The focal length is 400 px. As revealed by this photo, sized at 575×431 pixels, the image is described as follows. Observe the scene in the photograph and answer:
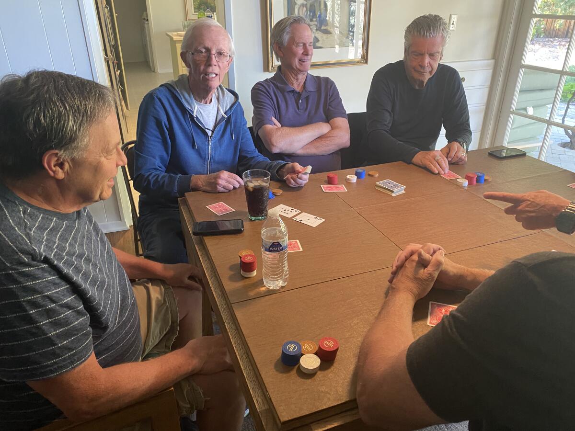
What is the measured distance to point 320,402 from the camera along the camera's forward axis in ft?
2.56

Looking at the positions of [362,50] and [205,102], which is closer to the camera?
[205,102]

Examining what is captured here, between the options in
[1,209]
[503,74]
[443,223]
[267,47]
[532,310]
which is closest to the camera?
[532,310]

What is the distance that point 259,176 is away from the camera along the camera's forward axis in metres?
1.51

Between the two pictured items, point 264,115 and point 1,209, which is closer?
point 1,209

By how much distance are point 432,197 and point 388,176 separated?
0.27 m

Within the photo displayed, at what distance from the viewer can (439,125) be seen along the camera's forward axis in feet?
8.21

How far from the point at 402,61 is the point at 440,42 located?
271 millimetres

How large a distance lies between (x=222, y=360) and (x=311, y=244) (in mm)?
442

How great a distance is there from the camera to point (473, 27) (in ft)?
12.0

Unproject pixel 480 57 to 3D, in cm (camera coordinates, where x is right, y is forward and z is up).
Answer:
(182, 380, 149)

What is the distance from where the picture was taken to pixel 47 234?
34.2 inches

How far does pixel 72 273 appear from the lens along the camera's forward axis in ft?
2.85

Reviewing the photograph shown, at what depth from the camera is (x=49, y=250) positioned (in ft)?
2.75

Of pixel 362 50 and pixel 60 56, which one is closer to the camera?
pixel 60 56

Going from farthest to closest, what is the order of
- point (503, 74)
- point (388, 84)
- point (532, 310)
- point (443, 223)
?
point (503, 74) → point (388, 84) → point (443, 223) → point (532, 310)

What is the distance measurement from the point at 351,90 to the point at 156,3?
7091 mm

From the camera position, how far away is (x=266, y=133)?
7.14ft

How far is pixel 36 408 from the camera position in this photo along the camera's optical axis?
94cm

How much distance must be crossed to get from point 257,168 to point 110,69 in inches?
71.8

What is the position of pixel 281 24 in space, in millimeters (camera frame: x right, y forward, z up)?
(-31, 2291, 1091)

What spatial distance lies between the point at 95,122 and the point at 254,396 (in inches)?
27.5

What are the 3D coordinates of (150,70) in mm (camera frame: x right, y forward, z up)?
(-3265, 9594, 3460)
